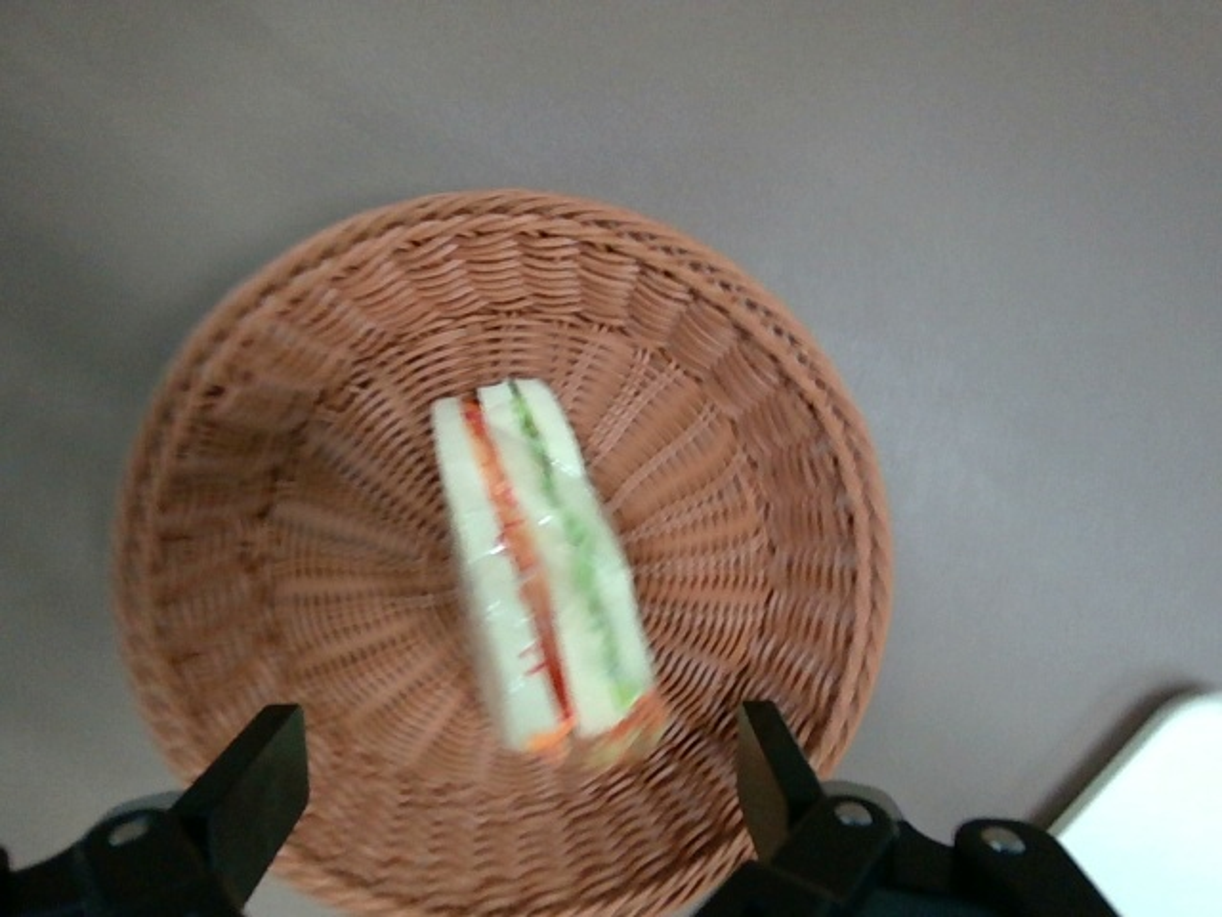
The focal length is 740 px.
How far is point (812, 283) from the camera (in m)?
0.321
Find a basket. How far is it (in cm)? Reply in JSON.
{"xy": [766, 402], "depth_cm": 29.5}
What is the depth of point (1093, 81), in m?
0.315
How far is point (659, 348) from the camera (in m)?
0.313
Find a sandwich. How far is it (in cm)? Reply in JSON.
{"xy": [541, 581], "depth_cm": 22.9}
